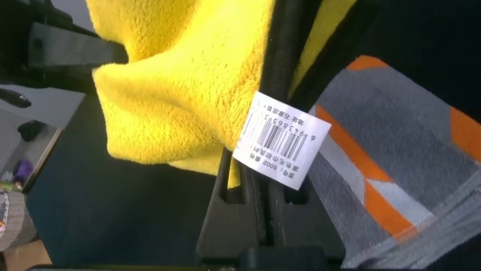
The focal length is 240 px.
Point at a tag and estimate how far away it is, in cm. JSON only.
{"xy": [285, 139], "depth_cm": 7.7}
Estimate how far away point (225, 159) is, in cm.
9.9
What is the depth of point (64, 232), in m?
0.446
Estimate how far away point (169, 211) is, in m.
0.338
